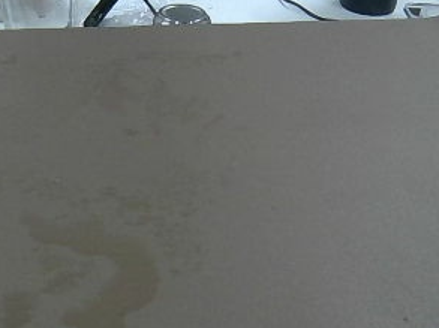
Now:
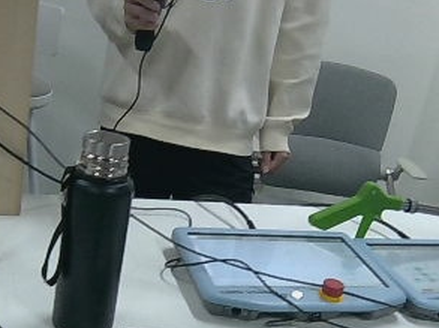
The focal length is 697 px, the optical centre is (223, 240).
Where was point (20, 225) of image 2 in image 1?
out of view
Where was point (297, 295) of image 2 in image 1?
out of view
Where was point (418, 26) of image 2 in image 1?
out of view
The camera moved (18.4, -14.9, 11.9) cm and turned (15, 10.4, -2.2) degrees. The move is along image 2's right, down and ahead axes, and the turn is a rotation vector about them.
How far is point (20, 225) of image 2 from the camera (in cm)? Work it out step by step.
In image 1: out of view, so can't triangulate
Depth ≈ 102.4 cm
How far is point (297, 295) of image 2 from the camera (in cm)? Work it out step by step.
In image 1: out of view, so can't triangulate
Depth ≈ 91.2 cm
